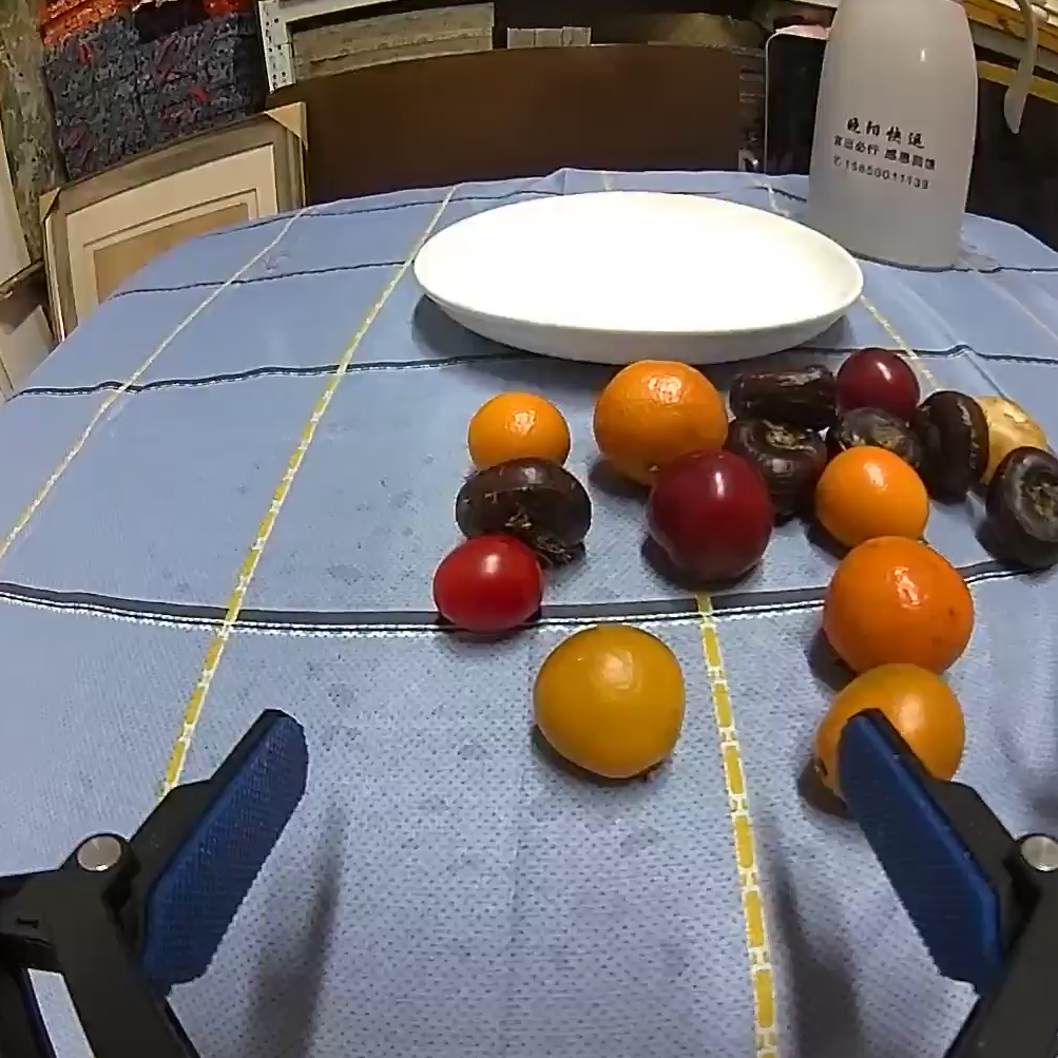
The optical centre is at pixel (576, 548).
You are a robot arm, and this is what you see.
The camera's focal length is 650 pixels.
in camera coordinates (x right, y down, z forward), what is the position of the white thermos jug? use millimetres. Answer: [239, -334, 350]
